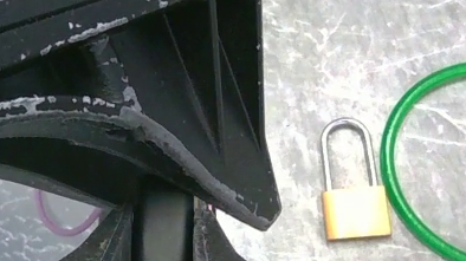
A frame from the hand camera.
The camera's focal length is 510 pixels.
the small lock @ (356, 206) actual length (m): 0.116
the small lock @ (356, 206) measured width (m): 0.047
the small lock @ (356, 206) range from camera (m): 0.462
